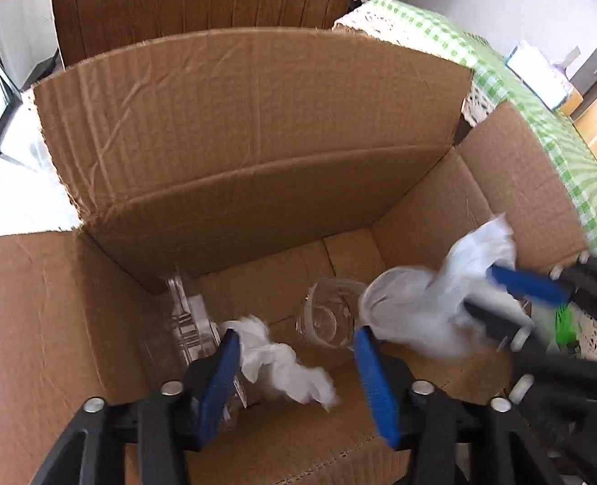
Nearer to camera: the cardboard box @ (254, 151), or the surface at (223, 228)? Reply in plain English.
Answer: The cardboard box @ (254, 151) is nearer.
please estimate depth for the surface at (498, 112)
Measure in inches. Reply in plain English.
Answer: Somewhere near 6.4 inches.
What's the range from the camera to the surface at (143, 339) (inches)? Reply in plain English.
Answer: Somewhere near 6.2 inches.
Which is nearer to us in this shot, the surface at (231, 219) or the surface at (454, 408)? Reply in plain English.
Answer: The surface at (454, 408) is nearer the lens.
